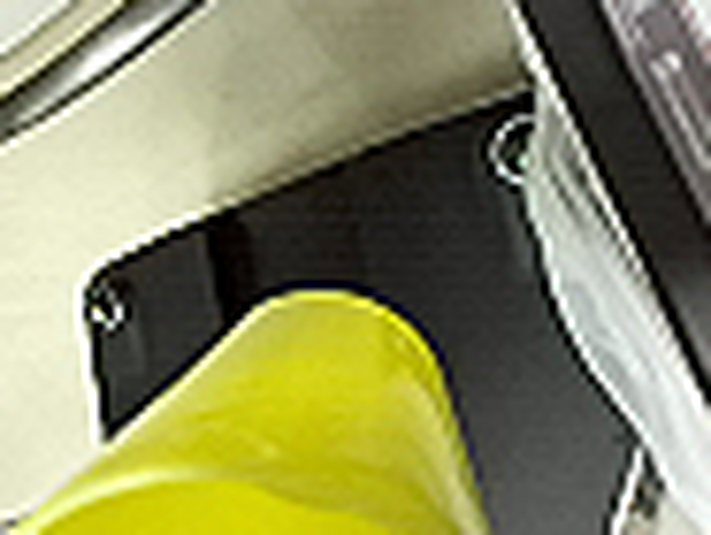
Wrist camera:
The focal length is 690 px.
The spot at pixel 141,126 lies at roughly 115.7cm from the camera.
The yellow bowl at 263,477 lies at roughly 10.7cm from the camera.
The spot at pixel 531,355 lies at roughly 55.6cm from the camera.
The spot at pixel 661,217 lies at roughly 18.9cm from the camera.
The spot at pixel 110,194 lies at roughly 121.7cm from the camera.
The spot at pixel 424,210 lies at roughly 60.2cm from the camera.
